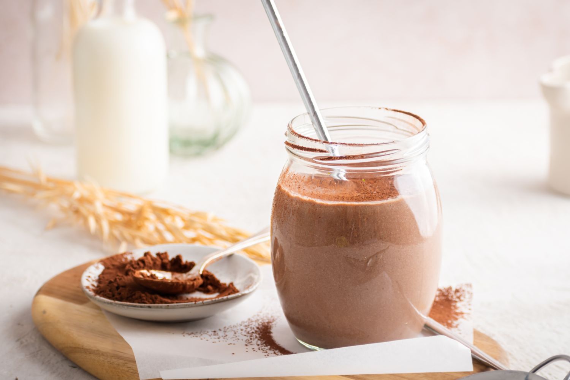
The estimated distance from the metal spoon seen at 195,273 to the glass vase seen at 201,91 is 32.7 centimeters.
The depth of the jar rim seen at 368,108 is 47.6 centimeters.
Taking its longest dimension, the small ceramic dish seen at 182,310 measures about 8.7 centimeters.
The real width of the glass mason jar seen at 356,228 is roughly 7.7 centimeters.
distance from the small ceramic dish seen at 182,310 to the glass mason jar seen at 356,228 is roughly 9.8 centimeters
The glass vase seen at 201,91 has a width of 6.6 centimeters.
